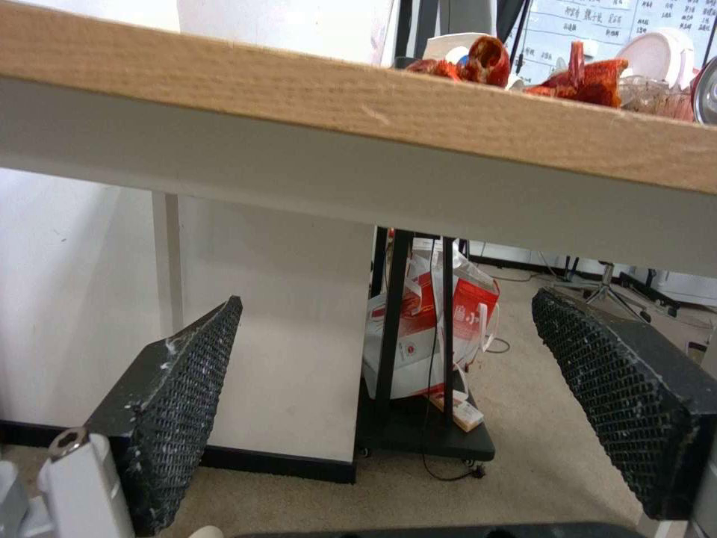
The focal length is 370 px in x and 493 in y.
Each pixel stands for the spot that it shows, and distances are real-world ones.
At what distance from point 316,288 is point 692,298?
10.512ft

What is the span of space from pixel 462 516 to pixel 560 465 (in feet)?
1.453

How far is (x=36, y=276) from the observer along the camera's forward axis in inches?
34.64

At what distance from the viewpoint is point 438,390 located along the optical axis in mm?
1141

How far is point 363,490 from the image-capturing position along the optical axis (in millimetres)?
990

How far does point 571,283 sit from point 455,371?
1952mm

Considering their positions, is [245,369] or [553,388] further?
[553,388]

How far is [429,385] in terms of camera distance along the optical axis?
3.709ft

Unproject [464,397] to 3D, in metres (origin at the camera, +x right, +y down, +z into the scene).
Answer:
(0.354, 0.306, 1.200)

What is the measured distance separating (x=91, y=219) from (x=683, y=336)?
3.081 metres

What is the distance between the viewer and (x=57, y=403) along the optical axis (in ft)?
3.188

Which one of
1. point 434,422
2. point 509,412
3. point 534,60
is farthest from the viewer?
point 534,60

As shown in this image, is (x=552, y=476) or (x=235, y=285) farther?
(x=552, y=476)

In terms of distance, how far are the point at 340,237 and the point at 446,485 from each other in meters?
0.626

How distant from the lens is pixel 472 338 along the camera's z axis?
1.270m

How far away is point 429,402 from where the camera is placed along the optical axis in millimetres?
1168

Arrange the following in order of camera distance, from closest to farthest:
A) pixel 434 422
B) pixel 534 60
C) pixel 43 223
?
pixel 43 223, pixel 434 422, pixel 534 60

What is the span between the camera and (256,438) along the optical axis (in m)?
0.995

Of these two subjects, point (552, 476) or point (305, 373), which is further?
point (552, 476)

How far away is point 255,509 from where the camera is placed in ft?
2.962

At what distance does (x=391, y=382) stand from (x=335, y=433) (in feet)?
0.709

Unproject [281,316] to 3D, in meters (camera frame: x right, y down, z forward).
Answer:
(-0.191, 0.079, 0.910)

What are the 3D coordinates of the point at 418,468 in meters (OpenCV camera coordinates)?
(0.181, 0.433, 1.081)
